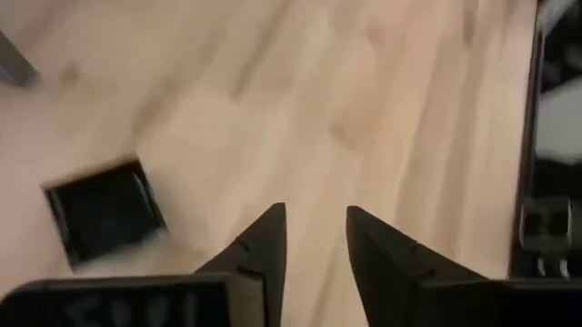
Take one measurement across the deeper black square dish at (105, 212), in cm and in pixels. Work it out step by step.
Real size: about 6.1 cm
Edges: (91, 175), (118, 247)
Size in pixels = sqrt((118 - 91)^2 + (247 - 175)^2) = 77 px
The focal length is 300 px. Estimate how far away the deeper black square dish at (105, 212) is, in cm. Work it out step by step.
Depth = focal length * real size / size in pixels = 300 * 6.1 / 77 = 23.8 cm
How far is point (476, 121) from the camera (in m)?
0.42
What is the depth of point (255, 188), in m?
0.28
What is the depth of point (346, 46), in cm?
37.3
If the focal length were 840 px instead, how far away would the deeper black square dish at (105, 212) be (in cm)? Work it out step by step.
Depth = focal length * real size / size in pixels = 840 * 6.1 / 77 = 66.5 cm
